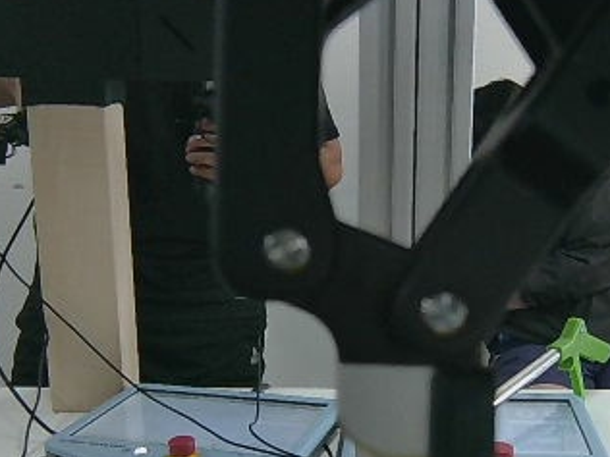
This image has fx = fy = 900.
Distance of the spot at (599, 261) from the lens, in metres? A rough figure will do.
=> 1.92
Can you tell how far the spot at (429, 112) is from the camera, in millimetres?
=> 480
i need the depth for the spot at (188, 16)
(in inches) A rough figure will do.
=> 44
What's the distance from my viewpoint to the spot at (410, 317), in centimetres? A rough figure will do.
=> 12
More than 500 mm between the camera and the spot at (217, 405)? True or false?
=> true
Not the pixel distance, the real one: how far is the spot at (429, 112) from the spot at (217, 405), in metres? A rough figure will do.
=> 0.73
